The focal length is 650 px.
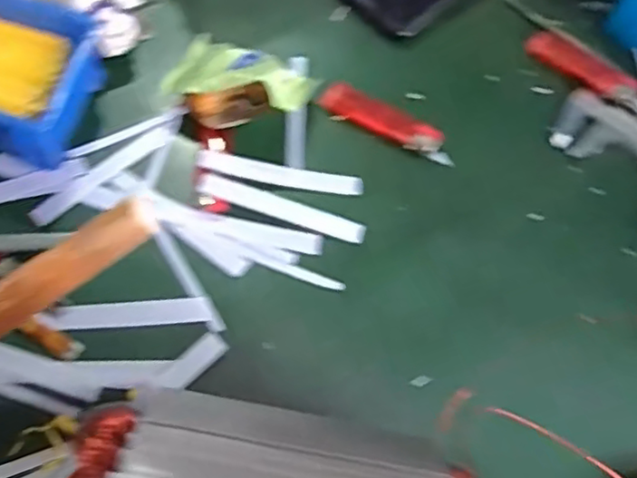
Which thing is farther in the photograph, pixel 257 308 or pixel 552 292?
pixel 552 292

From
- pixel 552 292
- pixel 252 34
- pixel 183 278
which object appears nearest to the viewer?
pixel 183 278

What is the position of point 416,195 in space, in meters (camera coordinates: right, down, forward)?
(0.067, -0.030, 0.472)

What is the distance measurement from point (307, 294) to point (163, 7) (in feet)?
0.855

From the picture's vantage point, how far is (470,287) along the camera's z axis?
45.0 cm

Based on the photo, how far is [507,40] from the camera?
546mm

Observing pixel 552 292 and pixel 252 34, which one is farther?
pixel 252 34

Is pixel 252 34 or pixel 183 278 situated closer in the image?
pixel 183 278

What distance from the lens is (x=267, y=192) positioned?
1.462 ft

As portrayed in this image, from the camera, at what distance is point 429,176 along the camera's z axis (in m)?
0.480

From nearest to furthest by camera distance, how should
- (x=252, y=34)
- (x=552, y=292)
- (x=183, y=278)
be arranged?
(x=183, y=278)
(x=552, y=292)
(x=252, y=34)

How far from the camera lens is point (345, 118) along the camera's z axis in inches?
19.17

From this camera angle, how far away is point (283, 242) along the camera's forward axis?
0.435 m

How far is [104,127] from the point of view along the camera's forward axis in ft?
1.496

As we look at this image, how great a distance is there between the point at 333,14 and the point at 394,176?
0.153 meters

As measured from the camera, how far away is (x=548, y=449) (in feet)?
1.293

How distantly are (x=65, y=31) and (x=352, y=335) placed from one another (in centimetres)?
27.9

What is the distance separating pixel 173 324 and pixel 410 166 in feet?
0.664

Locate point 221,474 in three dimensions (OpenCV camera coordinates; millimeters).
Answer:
(-29, 72, 194)

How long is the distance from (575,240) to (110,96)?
344mm

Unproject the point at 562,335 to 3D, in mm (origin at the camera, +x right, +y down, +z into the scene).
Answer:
(154, 62, 442)

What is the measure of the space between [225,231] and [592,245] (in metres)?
0.252

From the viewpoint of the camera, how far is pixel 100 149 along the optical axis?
0.444 m
